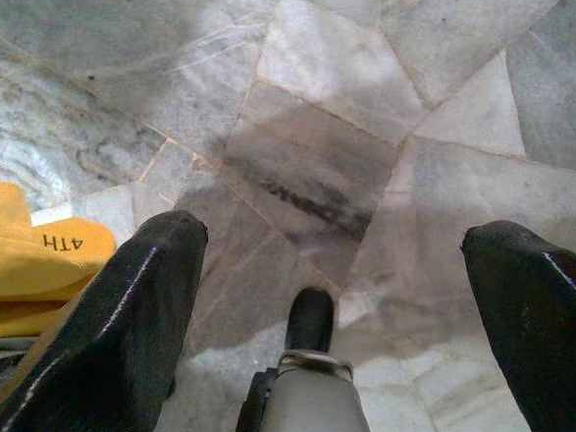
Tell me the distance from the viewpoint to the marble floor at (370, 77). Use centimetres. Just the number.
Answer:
67.0
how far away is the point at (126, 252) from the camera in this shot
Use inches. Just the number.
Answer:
2.9
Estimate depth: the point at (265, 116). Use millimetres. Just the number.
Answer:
681
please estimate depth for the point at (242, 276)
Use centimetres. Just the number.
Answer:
66.6
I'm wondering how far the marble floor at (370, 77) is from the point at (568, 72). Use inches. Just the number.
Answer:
12.6
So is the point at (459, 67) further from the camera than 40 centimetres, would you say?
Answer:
Yes
